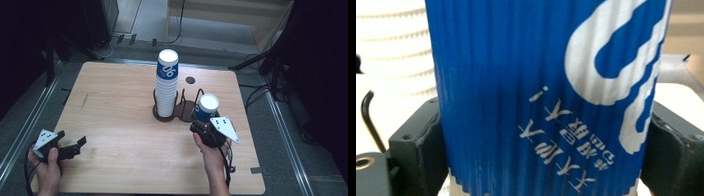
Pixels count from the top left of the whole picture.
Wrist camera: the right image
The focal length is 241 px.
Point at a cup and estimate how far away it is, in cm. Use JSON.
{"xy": [539, 101], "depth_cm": 5.0}
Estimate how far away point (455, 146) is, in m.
0.06
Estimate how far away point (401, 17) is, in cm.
16.6
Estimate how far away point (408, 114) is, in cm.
20.2
